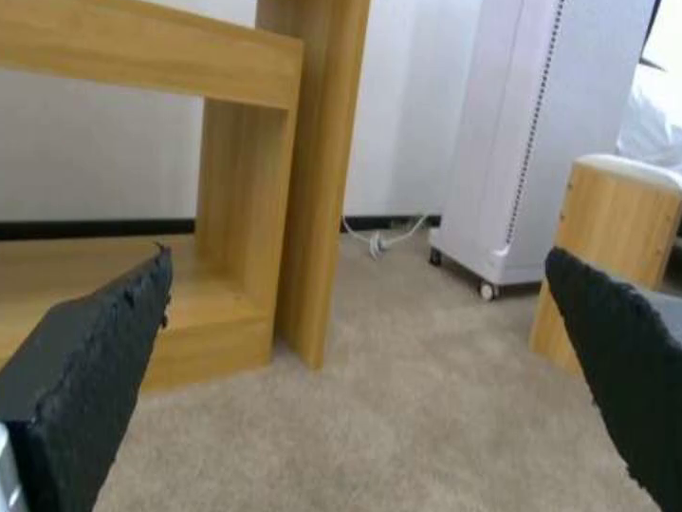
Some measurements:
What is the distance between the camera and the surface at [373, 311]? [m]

1.226 m

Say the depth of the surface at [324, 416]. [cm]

82.1 cm

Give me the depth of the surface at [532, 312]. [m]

1.464 m

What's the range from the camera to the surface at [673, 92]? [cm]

219.8 cm

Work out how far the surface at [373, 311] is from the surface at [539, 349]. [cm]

44.0 cm

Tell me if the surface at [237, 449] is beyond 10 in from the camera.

yes

